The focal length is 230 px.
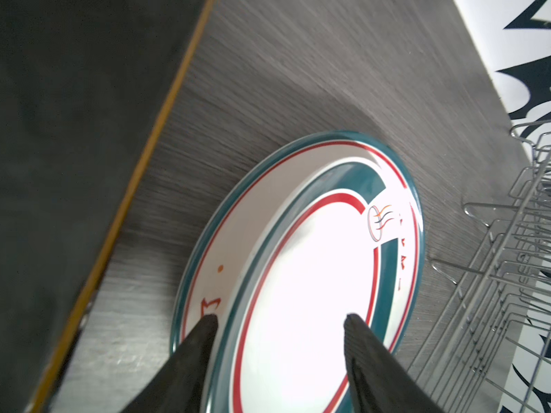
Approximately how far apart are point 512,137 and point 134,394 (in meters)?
0.508

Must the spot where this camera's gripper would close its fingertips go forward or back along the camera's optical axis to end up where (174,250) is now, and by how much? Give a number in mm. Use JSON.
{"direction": "forward", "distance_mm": 24}

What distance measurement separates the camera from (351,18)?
5.86 inches

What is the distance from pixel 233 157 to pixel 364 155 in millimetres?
77

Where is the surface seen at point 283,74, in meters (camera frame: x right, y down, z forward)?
(0.005, -0.072, 0.132)

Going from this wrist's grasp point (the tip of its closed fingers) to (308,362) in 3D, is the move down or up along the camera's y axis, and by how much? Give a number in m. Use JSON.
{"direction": "down", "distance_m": 0.047}

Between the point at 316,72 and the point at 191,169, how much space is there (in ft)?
0.313

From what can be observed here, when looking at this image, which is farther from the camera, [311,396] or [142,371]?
[311,396]

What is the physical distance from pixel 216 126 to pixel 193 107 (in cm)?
1.3

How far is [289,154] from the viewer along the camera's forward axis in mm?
115

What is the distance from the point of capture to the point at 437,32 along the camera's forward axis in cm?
19.9

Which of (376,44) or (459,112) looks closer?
(376,44)

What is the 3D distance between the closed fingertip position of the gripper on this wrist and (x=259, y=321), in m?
0.036

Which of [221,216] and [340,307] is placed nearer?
[221,216]

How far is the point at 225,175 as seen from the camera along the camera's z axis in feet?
0.413

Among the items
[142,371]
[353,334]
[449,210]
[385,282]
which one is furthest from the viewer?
[449,210]

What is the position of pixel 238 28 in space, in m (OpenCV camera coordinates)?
(-0.019, -0.085, 0.115)

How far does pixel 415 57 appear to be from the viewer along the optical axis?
0.623 feet

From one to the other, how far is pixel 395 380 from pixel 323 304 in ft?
0.307

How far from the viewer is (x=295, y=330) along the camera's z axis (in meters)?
0.145

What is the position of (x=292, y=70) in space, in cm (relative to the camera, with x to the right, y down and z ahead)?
(1.0, -7.6, 13.4)

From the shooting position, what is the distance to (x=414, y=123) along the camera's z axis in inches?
8.04

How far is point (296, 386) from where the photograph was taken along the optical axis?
144 millimetres

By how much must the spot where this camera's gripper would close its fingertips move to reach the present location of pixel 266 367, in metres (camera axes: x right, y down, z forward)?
(-0.006, 0.036, 0.035)

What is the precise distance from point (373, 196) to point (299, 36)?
104mm

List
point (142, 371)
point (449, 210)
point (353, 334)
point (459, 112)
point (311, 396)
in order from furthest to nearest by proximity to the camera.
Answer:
point (449, 210)
point (459, 112)
point (311, 396)
point (142, 371)
point (353, 334)

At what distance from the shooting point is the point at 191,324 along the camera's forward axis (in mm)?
101
